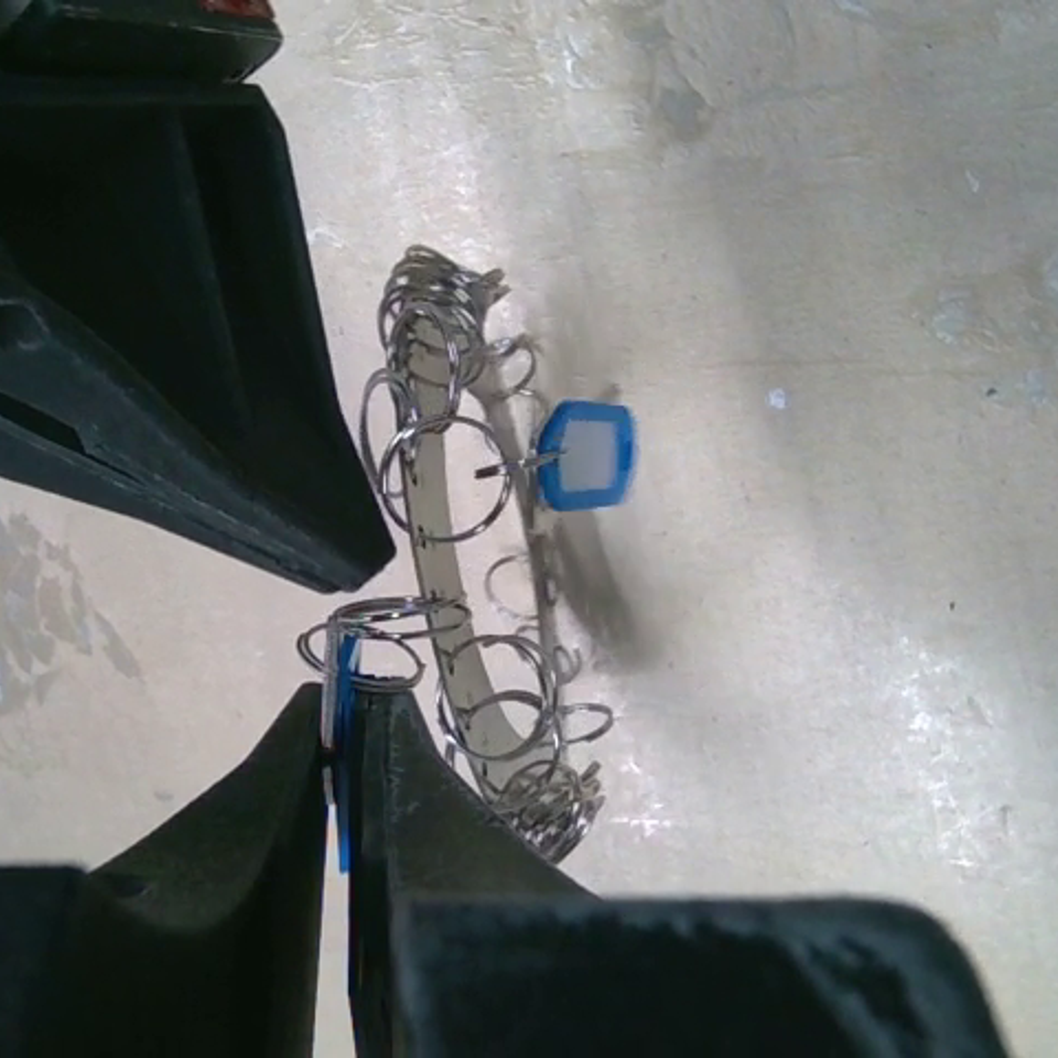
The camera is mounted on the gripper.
Compute the depth of the blue tag at <585, 439> in camera coordinates. Give it in cm.
around 27.7 centimetres
How much is the width of the blue tag at <585, 439> in cm?
around 2.8 centimetres
